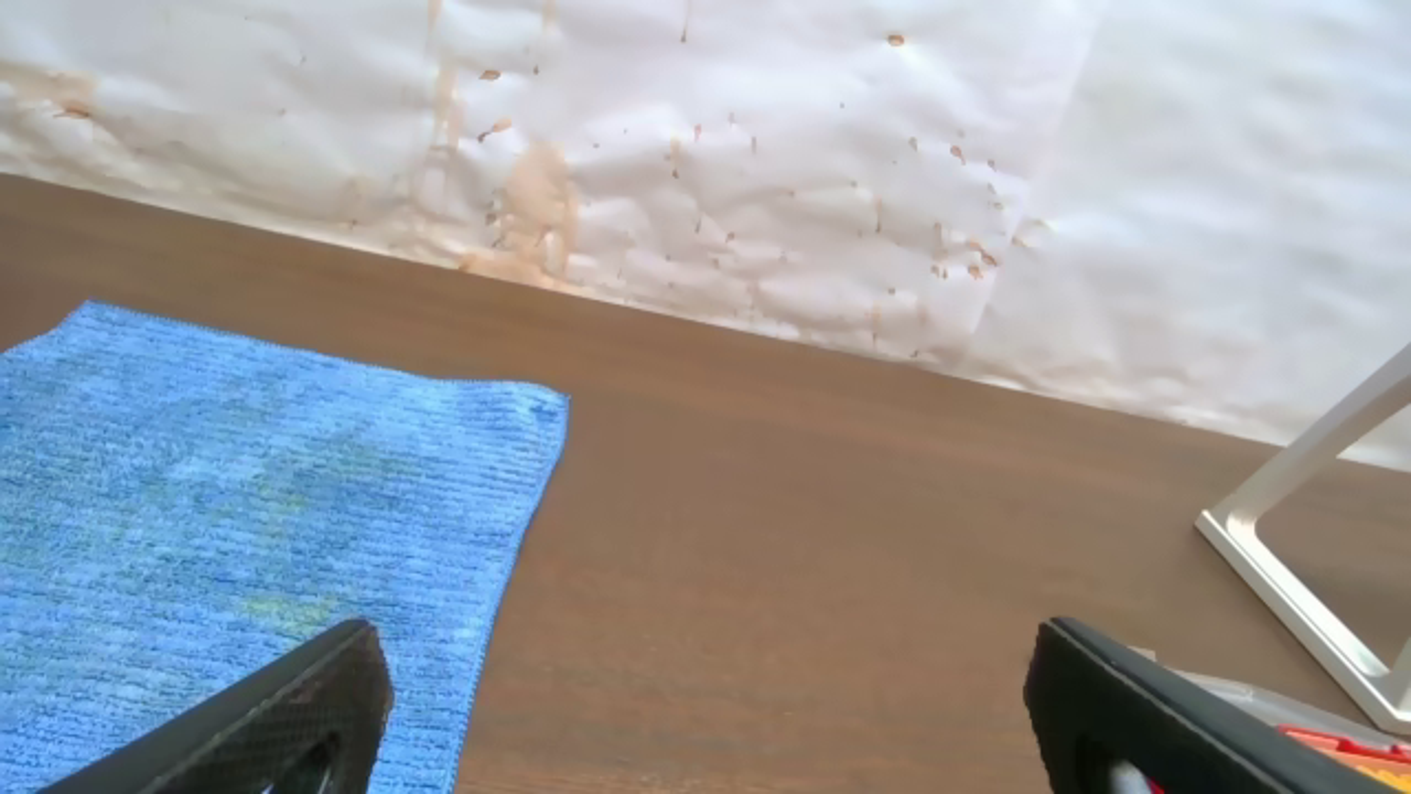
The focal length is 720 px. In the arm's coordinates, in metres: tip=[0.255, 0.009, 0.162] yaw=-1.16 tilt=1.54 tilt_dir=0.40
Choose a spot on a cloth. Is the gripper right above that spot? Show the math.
Cloth: pixel (221, 530)
Going straight down, the gripper lands: below the image
Offset right in the image ~ -0.182 m
Offset up in the image ~ 0.163 m
Image right, in the arm's axes = (cos(yaw), sin(yaw)) = (cos(-1.16), sin(-1.16)) = (0.399, -0.917)
Image up, in the arm's axes = (-sin(yaw), cos(yaw)) = (0.917, 0.399)
Move = offset right * image right + offset up * image up = -0.182 * (0.399, -0.917) + 0.163 * (0.917, 0.399) = (0.077, 0.232) m
Target = tip + move = (0.255, 0.009) + (0.077, 0.232) = (0.332, 0.241) m
Distance to move = sqrt(0.077**2 + 0.232**2) = 0.244 m
Lined up (within 0.02 m)? 0.244 >= 0.02, so no
